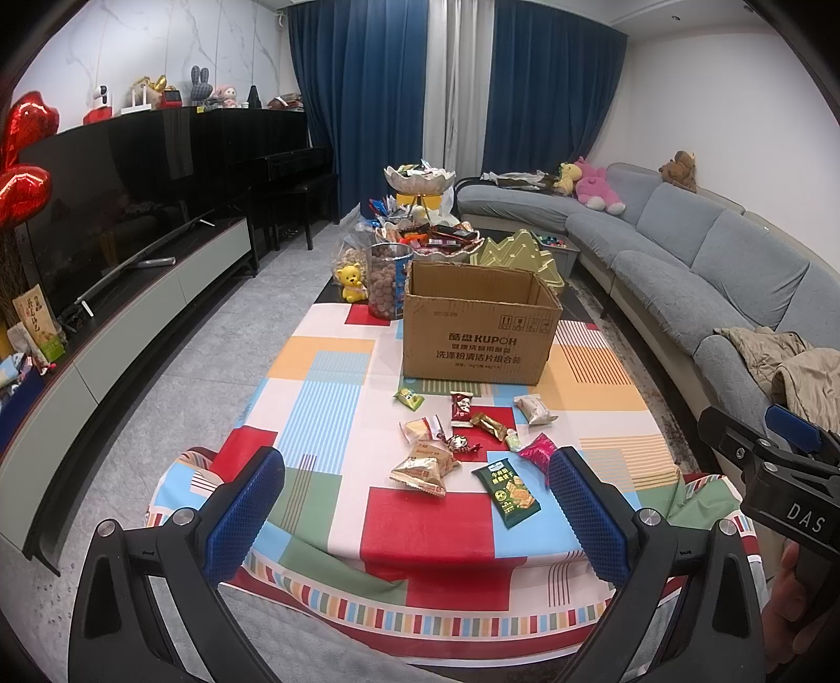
Of the dark green packet and the cardboard box seen at <473, 323>, which object has the smaller physical size?
The dark green packet

If the yellow bear toy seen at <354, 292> stays put, which way does the dark green packet go to reach it, right or left?
Left

The location of the yellow bear toy seen at <354, 292>: how do I move the cardboard box seen at <473, 323> there, using the camera's left/right, up/down and forward/back? Use centimeters. No need to be exact.
22 cm left, 10 cm up, 26 cm forward

